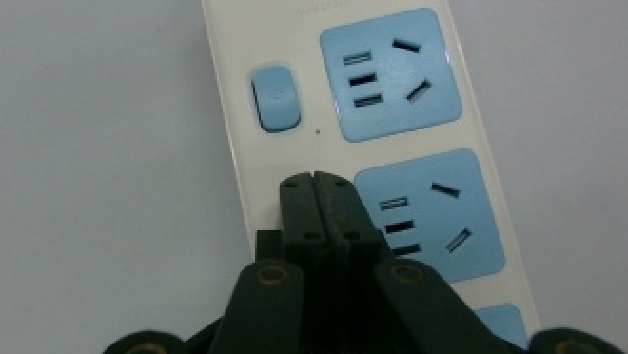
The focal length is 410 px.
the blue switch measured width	0.5 inches
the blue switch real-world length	0.7 inches
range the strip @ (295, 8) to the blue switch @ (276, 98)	1.1 inches
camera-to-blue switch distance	4.5 inches
